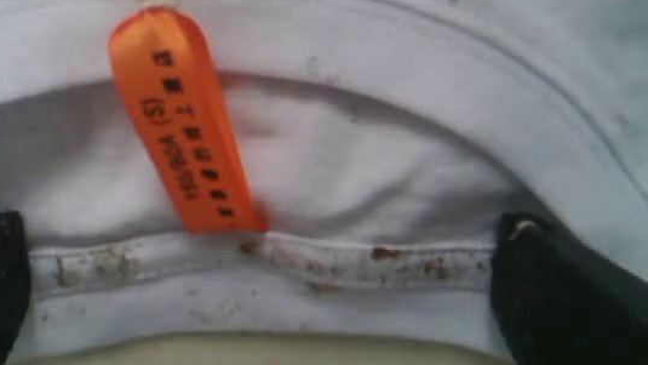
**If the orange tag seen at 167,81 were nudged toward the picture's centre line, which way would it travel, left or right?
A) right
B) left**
A

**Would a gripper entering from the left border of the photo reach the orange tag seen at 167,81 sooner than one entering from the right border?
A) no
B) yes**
B

